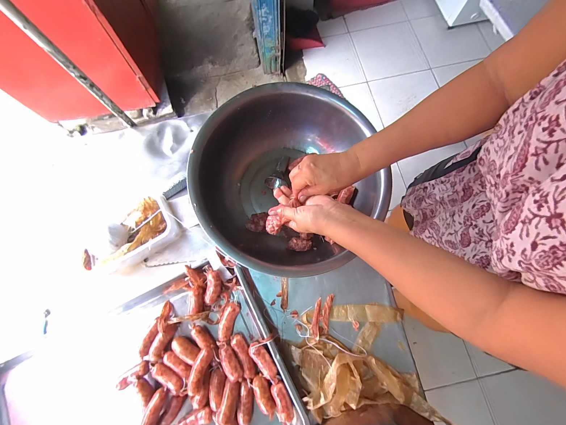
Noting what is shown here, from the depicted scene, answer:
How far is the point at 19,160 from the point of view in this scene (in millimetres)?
1489

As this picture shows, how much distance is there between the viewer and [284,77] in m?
1.59

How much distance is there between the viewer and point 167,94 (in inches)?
57.43

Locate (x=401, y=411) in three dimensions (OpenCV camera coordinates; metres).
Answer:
(0.209, 0.351, 0.429)

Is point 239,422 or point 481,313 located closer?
point 481,313

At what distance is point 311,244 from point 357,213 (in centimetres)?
16.6

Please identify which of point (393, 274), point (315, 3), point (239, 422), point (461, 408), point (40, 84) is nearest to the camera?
point (393, 274)

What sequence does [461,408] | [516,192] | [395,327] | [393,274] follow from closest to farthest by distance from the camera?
[516,192], [393,274], [395,327], [461,408]

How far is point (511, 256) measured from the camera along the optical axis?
0.736ft

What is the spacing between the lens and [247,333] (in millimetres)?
512

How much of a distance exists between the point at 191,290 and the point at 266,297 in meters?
0.16

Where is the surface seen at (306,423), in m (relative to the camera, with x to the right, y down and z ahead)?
(0.043, 0.387, 0.446)

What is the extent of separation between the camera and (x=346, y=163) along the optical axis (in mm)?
383

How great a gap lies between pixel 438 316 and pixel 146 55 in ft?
5.97

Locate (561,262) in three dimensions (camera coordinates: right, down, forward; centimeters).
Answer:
(20.3, 3.6, 17.7)

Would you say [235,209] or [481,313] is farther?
[235,209]

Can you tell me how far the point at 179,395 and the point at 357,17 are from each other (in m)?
2.13

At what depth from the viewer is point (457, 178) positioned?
0.43 meters

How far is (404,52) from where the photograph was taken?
5.021ft

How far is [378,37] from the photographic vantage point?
1590 mm

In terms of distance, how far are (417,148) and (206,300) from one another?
1.565 feet

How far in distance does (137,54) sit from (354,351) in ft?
5.79
